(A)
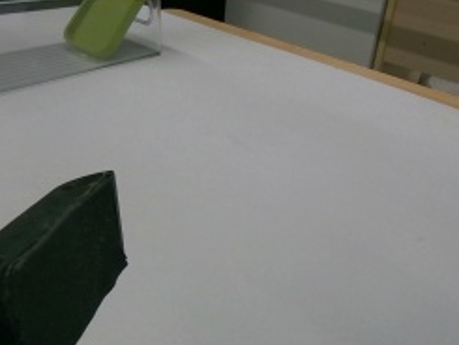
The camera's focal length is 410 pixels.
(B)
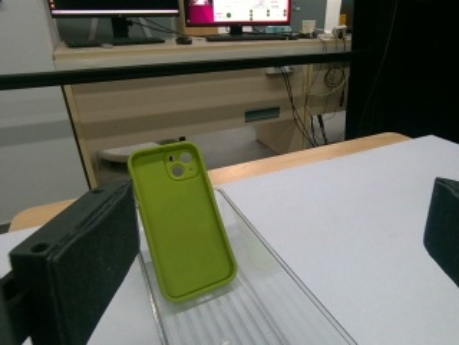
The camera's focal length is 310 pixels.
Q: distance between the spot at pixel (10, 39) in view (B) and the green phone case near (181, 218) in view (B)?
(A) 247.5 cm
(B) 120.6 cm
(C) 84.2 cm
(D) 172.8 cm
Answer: (B)
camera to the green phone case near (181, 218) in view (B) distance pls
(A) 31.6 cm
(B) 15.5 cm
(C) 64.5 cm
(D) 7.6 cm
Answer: (A)
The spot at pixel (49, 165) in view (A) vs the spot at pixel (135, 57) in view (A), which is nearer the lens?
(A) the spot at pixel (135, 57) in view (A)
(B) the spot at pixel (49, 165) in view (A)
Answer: (B)
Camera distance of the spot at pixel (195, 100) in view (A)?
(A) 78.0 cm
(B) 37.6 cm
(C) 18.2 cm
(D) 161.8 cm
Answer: (B)
